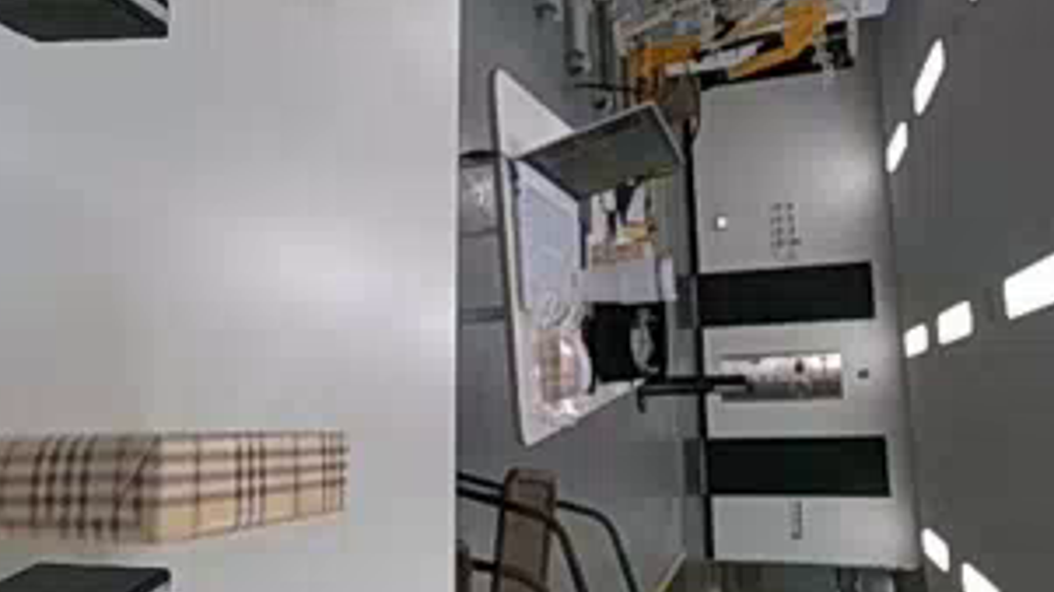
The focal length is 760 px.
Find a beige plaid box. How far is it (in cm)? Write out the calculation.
Location: (155, 485)
Endpoints: (116, 435), (118, 540)
Size in the image = √((118 − 116)² + (540 − 435)²) = 105 px
True size ≈ 2.9 cm
Distance = focal length × true size / size in the image = 760 × 2.9 / 105 = 21.0 cm
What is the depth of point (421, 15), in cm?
66.8
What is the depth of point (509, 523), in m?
1.81
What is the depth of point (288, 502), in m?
0.27
